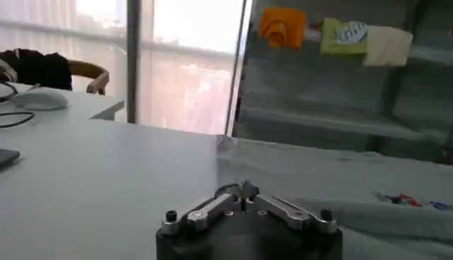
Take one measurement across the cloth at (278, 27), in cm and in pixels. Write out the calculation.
Physical size: about 17.7 cm
Opposite edges: (260, 26), (303, 29)
Apparent size = sqrt((303 - 260)^2 + (29 - 26)^2) = 43 px
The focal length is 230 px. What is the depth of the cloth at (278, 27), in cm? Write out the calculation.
Depth = focal length * physical size / apparent size = 230 * 17.7 / 43 = 94.7 cm
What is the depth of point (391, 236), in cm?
28.9
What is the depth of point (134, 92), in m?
1.63
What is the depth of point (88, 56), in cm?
158.7
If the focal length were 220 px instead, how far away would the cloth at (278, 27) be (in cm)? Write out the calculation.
Depth = focal length * physical size / apparent size = 220 * 17.7 / 43 = 90.6 cm
